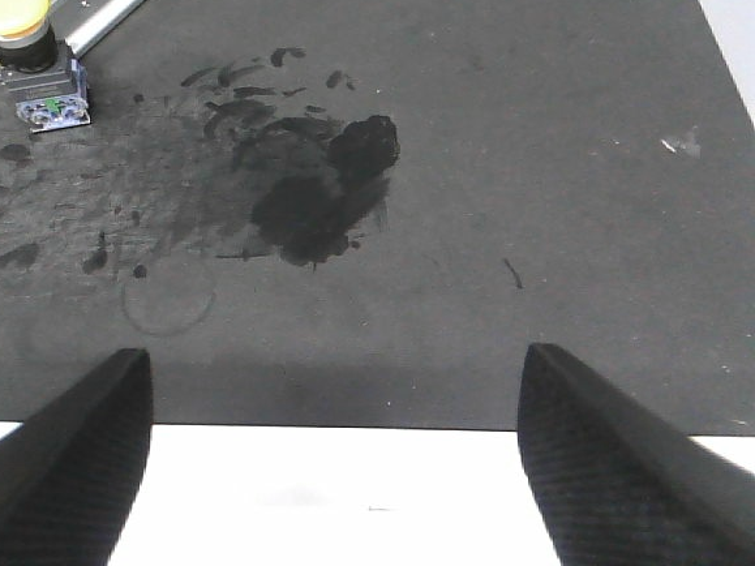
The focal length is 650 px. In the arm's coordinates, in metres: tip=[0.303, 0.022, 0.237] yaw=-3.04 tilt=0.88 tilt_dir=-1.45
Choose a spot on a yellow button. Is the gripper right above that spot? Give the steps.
Yellow button: at (8, 8)
Going straight down, the gripper lands at: (336, 495)
Offset right in the picture: about -0.160 m
Offset up in the picture: about 0.213 m
Picture right, in the arm's axes = (cos(yaw), sin(yaw)) = (cos(-3.04), sin(-3.04)) = (-0.995, -0.101)
Picture up, in the arm's axes = (-sin(yaw), cos(yaw)) = (0.101, -0.995)
Move = offset right * picture right + offset up * picture up = -0.160 * (-0.995, -0.101) + 0.213 * (0.101, -0.995) = (0.181, -0.196) m
Goal = tip + move = (0.303, 0.022) + (0.181, -0.196) = (0.484, -0.174) m
Length of the move = sqrt(0.181^2 + (-0.196)^2) = 0.267 m
Lined up (within 0.02 m)? 0.267 >= 0.02, so no
